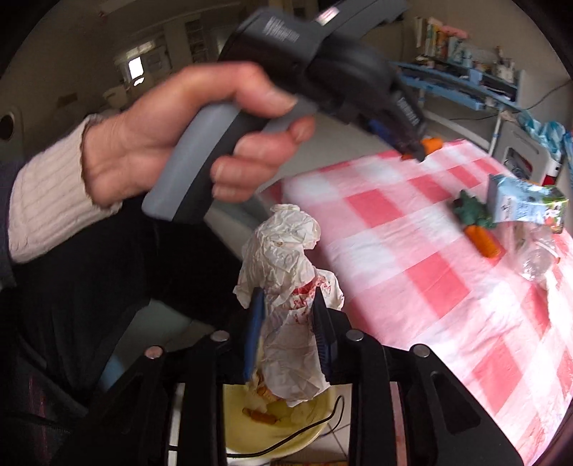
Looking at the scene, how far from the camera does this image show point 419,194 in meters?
0.244

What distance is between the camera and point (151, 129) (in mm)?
82

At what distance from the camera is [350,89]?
0.256 ft

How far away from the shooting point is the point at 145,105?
0.244 feet

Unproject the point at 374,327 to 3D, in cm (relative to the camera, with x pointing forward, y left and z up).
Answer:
(14.6, -6.5, -6.4)

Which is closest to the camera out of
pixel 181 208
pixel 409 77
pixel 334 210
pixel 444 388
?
pixel 444 388

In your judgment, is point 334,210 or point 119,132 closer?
point 119,132

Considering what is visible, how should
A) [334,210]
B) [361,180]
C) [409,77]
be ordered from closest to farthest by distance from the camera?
[334,210] < [361,180] < [409,77]

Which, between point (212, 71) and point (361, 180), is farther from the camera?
point (361, 180)

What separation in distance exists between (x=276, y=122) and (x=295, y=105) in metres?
0.015

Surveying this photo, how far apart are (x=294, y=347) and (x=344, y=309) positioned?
7.2cm

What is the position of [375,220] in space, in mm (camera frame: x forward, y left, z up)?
(219, -93, 22)

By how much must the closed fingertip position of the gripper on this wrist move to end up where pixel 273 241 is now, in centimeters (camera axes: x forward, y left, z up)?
(0.7, 0.9, 3.7)

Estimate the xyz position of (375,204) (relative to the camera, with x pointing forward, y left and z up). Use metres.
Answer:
(0.235, -0.101, 0.042)

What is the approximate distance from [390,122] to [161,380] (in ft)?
0.507

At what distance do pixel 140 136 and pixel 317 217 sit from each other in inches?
7.08

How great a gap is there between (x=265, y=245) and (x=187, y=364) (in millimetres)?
83

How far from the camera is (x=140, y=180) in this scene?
0.331ft

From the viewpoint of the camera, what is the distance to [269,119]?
0.103m

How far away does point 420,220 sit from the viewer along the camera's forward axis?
8.41 inches

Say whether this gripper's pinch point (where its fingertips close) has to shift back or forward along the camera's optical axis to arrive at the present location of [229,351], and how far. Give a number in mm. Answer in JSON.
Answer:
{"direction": "back", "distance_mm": 55}

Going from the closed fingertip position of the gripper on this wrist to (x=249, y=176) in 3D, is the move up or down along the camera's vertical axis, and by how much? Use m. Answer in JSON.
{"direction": "up", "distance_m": 0.070}

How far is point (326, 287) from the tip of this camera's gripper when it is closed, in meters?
0.024

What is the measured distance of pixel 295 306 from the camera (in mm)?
113

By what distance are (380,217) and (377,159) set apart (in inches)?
5.24

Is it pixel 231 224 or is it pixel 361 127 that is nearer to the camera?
pixel 361 127

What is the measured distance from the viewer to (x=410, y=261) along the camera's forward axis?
7.13 inches
